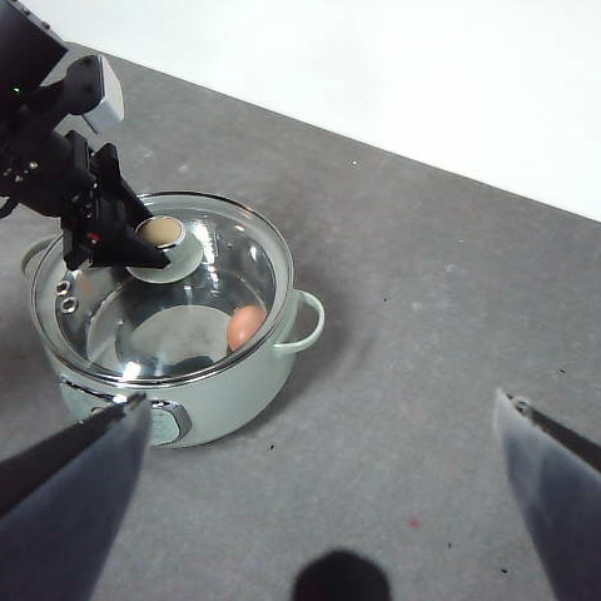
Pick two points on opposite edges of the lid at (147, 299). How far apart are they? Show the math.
Physical span ~ 23.3 cm
Edges: (49, 348), (280, 235)
Apparent span = sqrt((280 - 49)**2 + (348 - 235)**2) = 257 px
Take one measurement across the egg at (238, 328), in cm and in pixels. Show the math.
Physical span ~ 4.8 cm
Edges: (227, 340), (260, 307)
Apparent span = sqrt((260 - 227)**2 + (340 - 307)**2) = 47 px
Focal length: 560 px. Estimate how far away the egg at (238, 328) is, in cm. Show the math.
Distance = focal length * physical span / apparent span = 560 * 4.8 / 47 = 57.2 cm
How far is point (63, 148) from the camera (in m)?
0.42
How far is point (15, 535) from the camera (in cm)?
7.9
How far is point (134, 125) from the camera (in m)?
0.90
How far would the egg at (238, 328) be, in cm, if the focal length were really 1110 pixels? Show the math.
Distance = focal length * physical span / apparent span = 1110 * 4.8 / 47 = 113.4 cm
